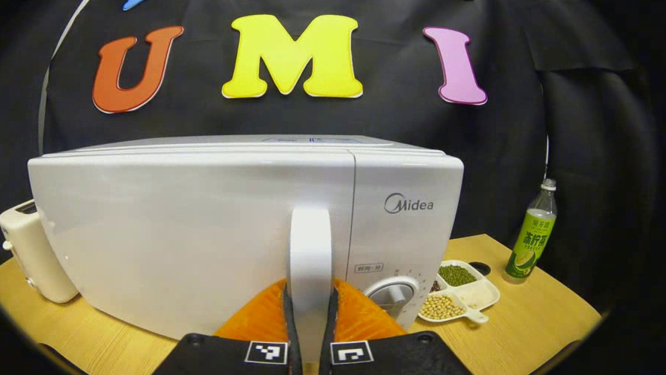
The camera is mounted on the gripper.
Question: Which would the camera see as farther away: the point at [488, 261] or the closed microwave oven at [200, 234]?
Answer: point at [488, 261]

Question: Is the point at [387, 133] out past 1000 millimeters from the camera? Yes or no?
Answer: no

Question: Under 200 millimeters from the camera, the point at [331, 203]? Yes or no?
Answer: yes

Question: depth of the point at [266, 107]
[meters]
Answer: 0.507

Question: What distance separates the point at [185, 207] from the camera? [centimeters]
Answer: 12.8

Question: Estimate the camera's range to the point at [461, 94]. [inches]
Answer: 21.6

